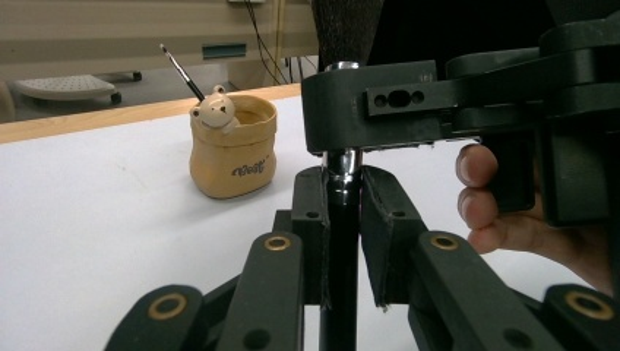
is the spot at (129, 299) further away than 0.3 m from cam No.
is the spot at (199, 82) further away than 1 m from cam Yes.
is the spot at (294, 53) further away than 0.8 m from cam Yes.
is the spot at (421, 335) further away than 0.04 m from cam Yes.
